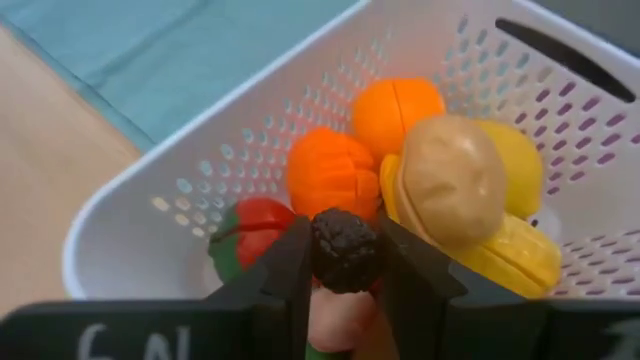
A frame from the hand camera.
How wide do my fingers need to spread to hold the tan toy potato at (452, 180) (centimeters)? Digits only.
4.1
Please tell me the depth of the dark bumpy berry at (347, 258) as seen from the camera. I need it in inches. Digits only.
3.8
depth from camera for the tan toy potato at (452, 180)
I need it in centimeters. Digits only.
11.8
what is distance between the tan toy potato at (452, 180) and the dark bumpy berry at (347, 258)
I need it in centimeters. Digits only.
5.0
